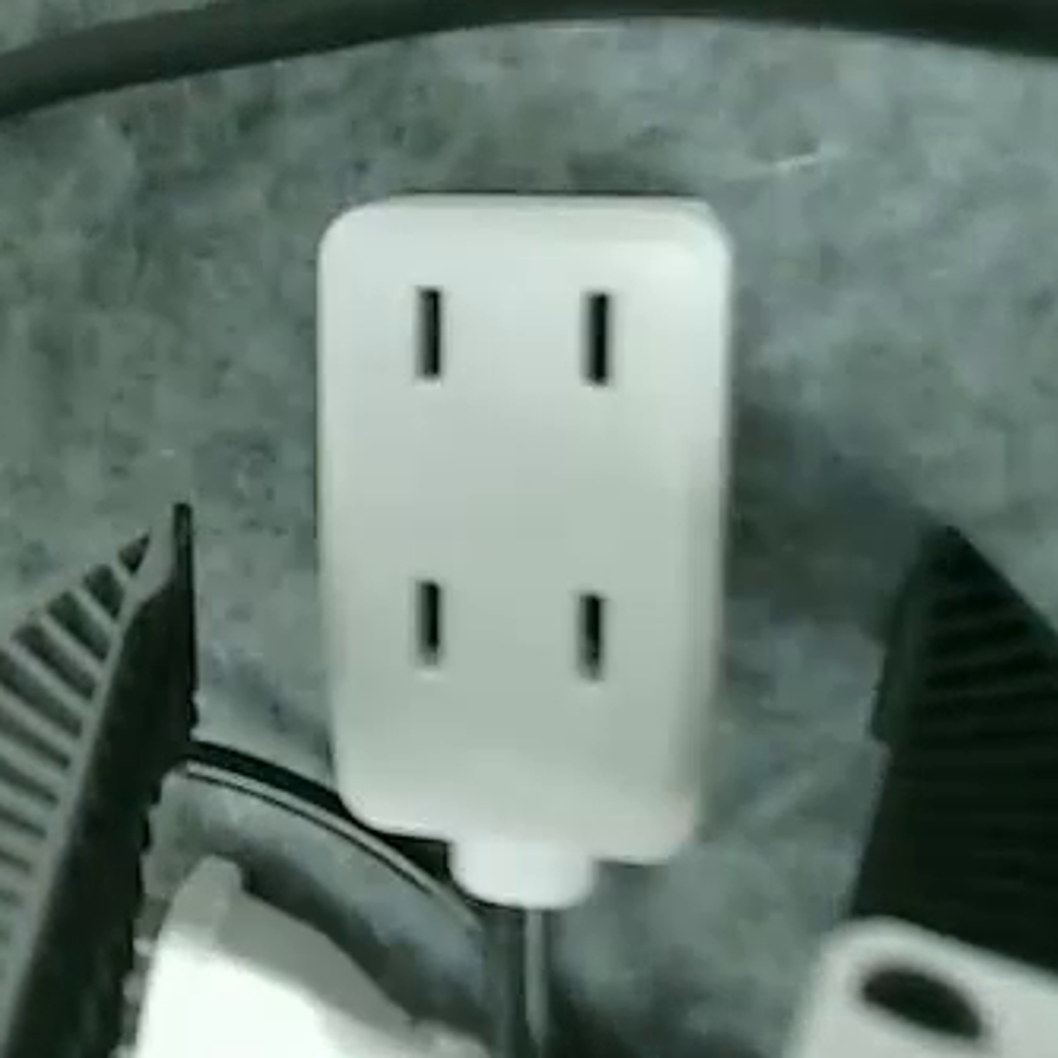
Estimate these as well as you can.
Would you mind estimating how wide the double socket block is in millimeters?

31 millimetres.

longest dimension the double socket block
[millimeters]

57 millimetres.

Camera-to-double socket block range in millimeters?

106 millimetres.

